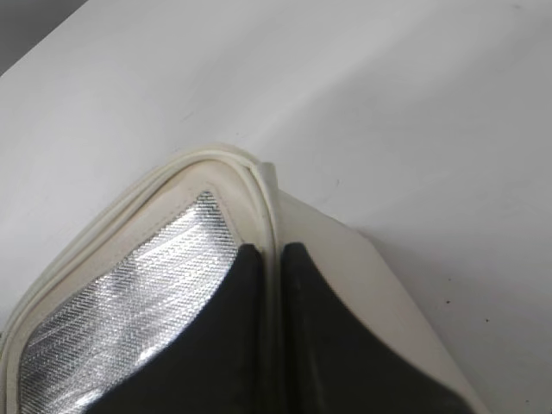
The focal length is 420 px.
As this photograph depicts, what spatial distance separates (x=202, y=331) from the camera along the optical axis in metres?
0.077

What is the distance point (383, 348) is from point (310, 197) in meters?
0.196

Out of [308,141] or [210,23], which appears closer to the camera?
[308,141]

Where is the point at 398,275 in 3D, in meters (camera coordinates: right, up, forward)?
(0.064, -0.045, 0.227)

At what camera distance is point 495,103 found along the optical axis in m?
0.229

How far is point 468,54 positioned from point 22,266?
0.399 m

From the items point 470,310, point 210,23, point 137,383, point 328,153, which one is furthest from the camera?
point 210,23

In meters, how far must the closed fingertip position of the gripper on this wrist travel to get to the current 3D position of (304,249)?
0.015

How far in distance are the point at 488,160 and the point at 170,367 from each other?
206 mm

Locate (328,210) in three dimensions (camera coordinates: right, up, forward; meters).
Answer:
(0.031, -0.011, 0.258)

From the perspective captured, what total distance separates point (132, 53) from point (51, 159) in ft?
0.428

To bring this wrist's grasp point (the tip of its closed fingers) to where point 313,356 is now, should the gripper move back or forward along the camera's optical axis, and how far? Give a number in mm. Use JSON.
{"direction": "back", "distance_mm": 53}

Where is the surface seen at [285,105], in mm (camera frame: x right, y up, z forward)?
(6, 60, 297)

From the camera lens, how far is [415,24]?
266 mm

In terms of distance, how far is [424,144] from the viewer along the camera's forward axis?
0.791ft

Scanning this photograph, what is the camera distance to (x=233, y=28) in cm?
34.6

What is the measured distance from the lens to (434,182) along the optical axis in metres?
0.232

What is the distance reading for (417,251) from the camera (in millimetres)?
226

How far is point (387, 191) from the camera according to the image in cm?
24.3

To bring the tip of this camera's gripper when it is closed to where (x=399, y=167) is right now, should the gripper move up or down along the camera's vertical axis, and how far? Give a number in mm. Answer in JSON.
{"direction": "up", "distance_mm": 39}

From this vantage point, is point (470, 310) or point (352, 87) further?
point (352, 87)

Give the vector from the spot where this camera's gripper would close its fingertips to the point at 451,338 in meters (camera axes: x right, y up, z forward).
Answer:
(0.085, -0.046, 0.085)

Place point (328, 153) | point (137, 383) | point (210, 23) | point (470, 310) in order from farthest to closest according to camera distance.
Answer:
point (210, 23), point (328, 153), point (470, 310), point (137, 383)

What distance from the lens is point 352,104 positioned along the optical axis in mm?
271

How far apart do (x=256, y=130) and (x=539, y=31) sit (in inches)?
7.00

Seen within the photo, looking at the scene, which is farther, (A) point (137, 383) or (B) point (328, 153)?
(B) point (328, 153)
